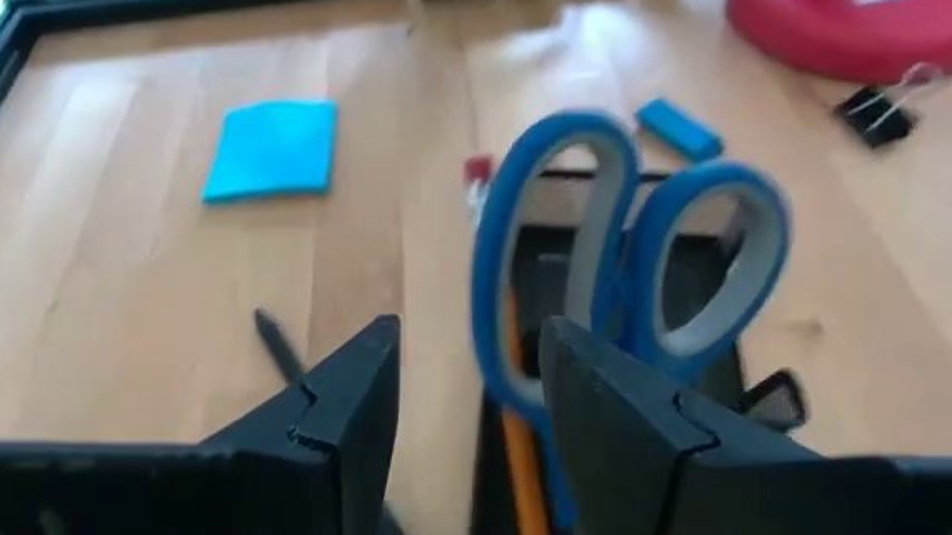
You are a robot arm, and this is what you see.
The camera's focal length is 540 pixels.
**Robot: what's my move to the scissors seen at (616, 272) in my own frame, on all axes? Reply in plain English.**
In the end effector's own frame, reaching the scissors seen at (616, 272) takes a move of 3.9cm right, 0.2cm up and 3.1cm forward.

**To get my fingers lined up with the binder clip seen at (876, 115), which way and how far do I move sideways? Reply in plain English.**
The left/right gap between the gripper fingers and the binder clip seen at (876, 115) measures 23.6cm right.

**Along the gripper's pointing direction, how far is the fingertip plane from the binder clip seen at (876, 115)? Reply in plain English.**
Ignoring sideways offset, the binder clip seen at (876, 115) is ahead of the fingertips along the gripper's pointing direction by 20.1cm.

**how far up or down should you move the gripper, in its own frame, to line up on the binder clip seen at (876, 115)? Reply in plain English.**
Relative to where the jaws point in the wrist view, the binder clip seen at (876, 115) is 2.2cm up.

